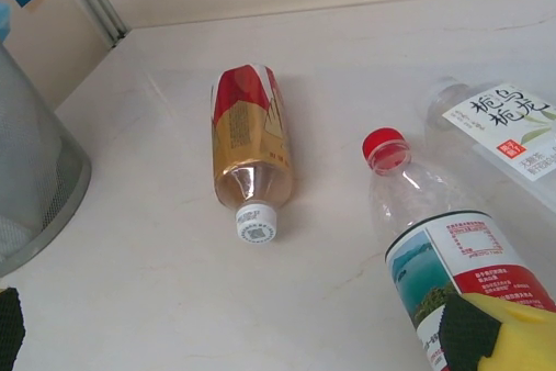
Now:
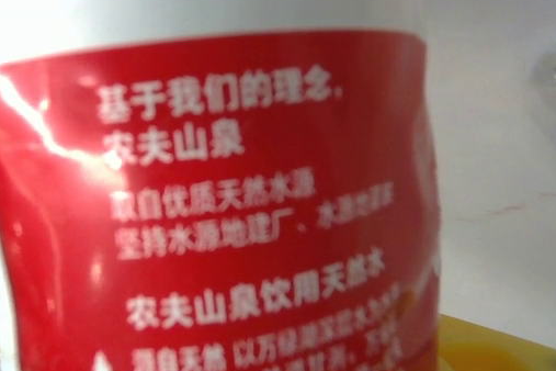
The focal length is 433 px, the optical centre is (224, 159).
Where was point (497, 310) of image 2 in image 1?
hidden
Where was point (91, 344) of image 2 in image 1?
moved
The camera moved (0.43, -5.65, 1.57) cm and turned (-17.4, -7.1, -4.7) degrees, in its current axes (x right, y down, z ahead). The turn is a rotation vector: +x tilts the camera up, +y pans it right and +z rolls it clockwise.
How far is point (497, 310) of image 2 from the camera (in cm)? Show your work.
In image 1: hidden, so can't triangulate
Depth ≈ 24.6 cm
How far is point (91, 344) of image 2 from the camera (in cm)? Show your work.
In image 1: it moved, so can't triangulate
Depth ≈ 4.4 cm
